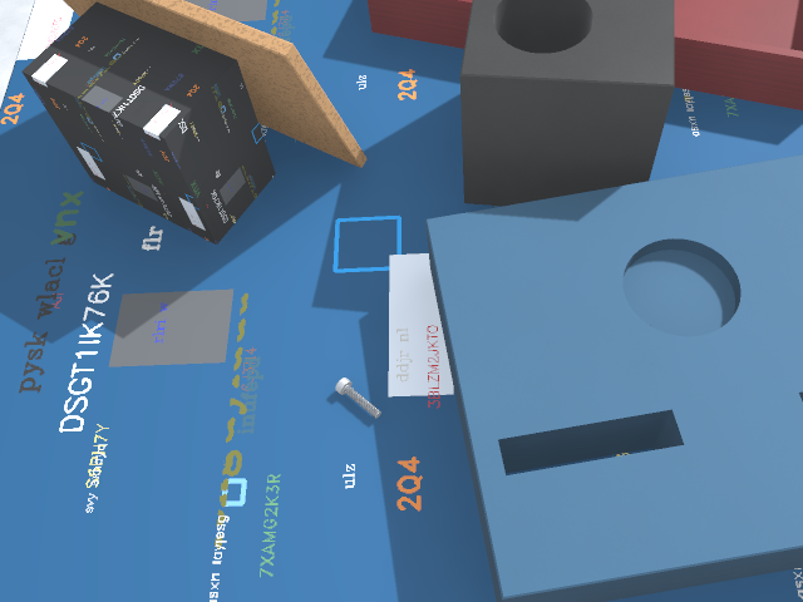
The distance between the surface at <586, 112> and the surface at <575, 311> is 3 inches.
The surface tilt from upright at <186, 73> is 90 degrees.
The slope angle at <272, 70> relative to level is 73 degrees.
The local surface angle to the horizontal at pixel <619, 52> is 0 degrees.
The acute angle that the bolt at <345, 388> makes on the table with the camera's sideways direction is 42 degrees.
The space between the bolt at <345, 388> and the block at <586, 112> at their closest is 3 inches.
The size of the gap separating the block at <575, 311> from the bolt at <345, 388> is 1 inch.
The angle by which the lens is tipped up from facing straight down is 30 degrees.
